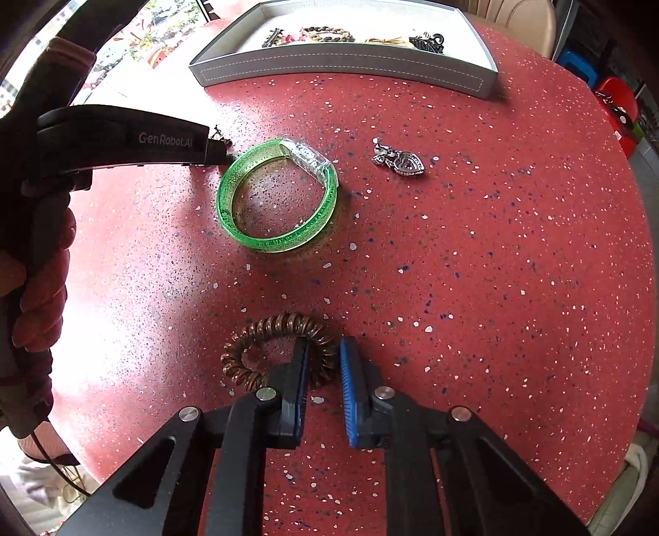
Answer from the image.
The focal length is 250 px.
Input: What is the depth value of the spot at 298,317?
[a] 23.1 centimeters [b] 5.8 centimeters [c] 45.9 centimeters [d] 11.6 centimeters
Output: d
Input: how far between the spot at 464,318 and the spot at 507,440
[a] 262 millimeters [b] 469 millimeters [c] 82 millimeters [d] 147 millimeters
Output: c
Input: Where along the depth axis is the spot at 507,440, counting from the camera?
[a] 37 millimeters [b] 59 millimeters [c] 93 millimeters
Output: c
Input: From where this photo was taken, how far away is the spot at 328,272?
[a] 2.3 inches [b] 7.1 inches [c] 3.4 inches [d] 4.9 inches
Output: d
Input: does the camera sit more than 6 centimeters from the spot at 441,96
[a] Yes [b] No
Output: a
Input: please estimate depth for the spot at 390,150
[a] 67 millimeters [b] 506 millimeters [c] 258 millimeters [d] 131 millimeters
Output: d
